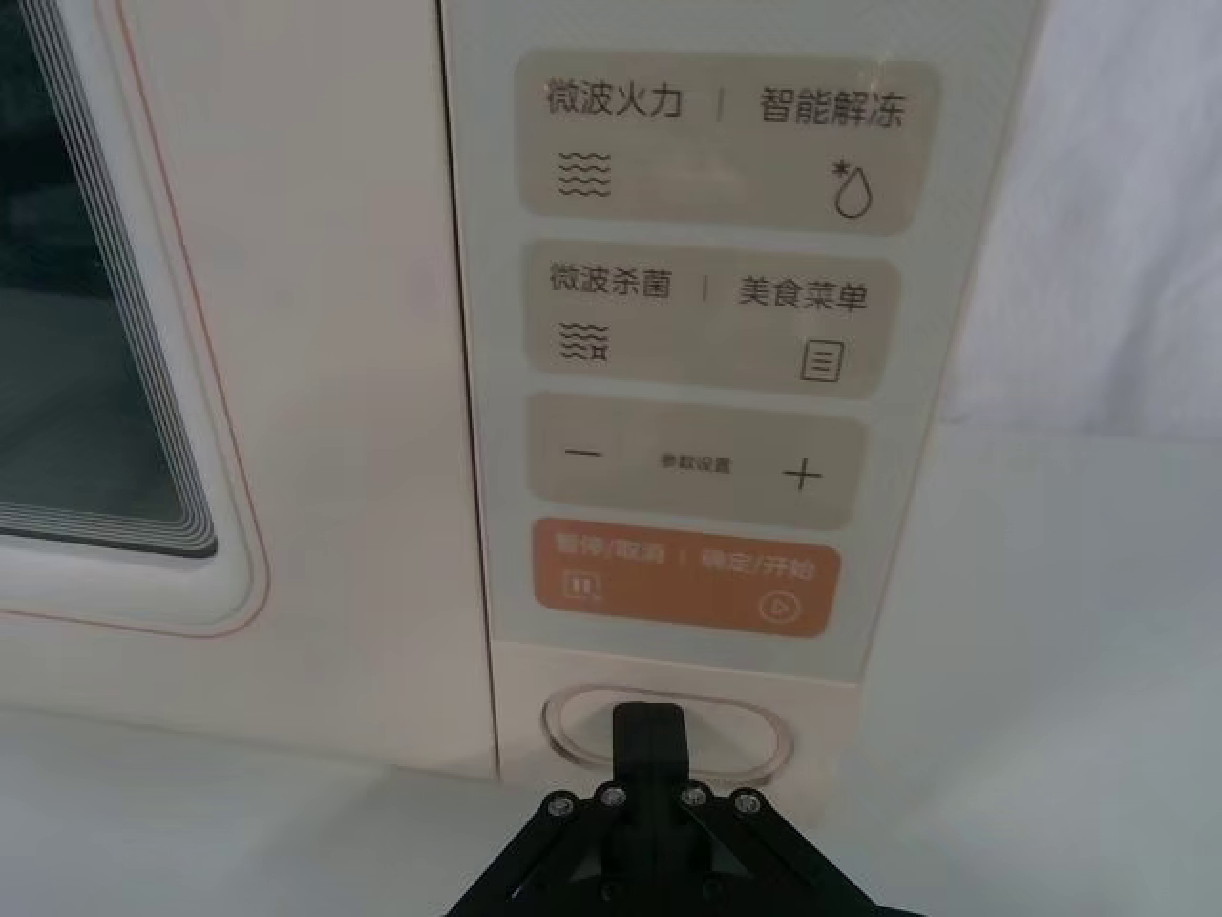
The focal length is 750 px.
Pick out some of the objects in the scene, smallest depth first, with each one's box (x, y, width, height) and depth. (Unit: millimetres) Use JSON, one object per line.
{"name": "white microwave oven", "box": [0, 0, 1039, 808], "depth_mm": 133}
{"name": "white cloth", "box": [943, 0, 279, 439], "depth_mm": 425}

